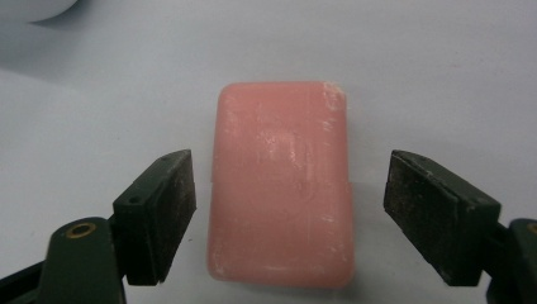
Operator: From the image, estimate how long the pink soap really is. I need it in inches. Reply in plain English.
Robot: close to 2.9 in
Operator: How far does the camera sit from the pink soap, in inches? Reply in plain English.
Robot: The pink soap sits about 3.7 in away.
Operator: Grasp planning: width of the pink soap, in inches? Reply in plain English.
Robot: Just about 1.9 in.
